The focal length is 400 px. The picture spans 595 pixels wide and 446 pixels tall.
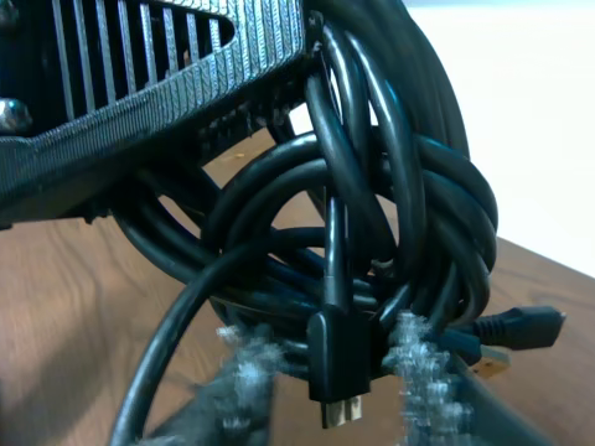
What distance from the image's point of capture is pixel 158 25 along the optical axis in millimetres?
89

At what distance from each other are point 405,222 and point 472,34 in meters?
0.663

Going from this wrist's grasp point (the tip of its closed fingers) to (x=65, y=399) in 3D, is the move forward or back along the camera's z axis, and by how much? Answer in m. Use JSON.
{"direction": "forward", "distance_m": 0.394}

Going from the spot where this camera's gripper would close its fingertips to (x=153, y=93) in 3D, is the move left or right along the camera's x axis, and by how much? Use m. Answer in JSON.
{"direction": "left", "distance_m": 0.037}

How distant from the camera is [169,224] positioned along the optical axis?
101mm

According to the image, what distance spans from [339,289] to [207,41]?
6.0 cm

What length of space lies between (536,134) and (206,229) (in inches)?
24.65

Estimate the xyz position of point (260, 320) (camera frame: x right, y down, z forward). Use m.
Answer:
(-0.009, 0.023, 0.098)

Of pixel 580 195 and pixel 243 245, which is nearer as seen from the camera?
pixel 243 245

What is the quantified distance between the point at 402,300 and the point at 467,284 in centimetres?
1.5

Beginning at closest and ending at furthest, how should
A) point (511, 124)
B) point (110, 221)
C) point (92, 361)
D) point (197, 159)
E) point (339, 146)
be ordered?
1. point (339, 146)
2. point (197, 159)
3. point (92, 361)
4. point (511, 124)
5. point (110, 221)

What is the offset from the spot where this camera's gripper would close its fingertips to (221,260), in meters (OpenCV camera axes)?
(-0.025, -0.026, 0.001)

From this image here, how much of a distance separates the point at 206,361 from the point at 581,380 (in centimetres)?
44.4

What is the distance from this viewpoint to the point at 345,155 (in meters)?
0.079

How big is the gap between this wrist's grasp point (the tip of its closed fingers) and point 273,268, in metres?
0.027

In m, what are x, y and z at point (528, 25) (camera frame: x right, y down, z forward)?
(0.327, -0.280, 0.539)

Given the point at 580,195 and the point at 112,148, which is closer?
the point at 112,148

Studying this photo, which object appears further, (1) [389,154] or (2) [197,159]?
(2) [197,159]

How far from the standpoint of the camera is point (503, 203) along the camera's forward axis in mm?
660

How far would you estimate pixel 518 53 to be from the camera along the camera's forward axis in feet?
1.846

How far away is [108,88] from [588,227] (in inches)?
26.09

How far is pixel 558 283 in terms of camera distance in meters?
0.571

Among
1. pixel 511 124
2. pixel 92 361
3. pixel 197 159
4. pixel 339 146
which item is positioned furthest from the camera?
pixel 511 124

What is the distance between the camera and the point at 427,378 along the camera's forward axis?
0.231 ft

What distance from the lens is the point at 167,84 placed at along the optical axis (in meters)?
0.085

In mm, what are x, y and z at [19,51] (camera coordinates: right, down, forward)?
(-58, -36, 88)

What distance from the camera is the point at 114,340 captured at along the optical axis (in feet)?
1.854
